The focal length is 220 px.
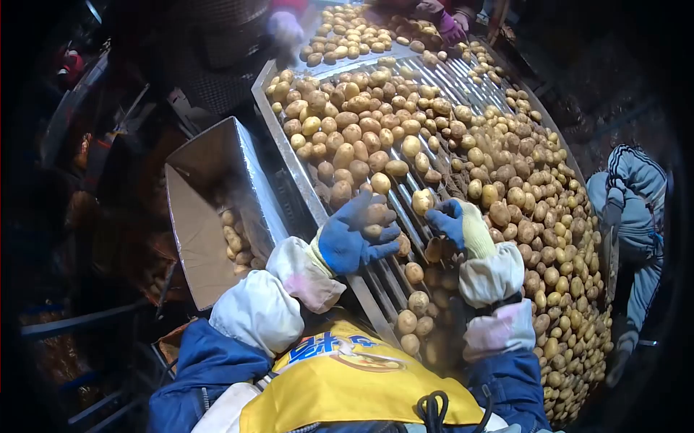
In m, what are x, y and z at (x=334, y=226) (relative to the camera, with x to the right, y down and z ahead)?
(-0.013, 0.008, 0.318)

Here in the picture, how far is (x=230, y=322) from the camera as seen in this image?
24.2 centimetres

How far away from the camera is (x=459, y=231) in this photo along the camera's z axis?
327 millimetres

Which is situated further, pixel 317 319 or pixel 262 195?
pixel 262 195

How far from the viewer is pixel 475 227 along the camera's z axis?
0.316 m

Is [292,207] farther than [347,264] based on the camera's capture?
Yes

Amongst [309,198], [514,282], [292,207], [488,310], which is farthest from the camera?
[292,207]

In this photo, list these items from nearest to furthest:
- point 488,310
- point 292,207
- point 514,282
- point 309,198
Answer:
point 514,282, point 488,310, point 309,198, point 292,207

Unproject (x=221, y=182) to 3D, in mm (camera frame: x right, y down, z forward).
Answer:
(-393, -125, 640)

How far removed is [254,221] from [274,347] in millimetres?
265

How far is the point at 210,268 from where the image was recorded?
0.515 m

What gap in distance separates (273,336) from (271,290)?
0.065 m

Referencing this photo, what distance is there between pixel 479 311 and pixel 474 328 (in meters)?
0.031

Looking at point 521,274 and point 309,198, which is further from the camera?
point 309,198

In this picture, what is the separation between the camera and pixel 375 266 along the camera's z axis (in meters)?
0.447

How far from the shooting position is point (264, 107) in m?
0.450

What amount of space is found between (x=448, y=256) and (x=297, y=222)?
1.579ft

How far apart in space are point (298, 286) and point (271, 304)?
44 mm

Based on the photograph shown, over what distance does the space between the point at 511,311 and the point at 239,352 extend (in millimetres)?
364

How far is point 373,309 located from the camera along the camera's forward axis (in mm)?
384

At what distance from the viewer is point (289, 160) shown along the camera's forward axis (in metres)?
0.431

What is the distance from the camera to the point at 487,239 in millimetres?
308

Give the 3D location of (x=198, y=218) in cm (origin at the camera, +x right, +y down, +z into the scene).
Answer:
(-41.8, -0.6, 54.4)
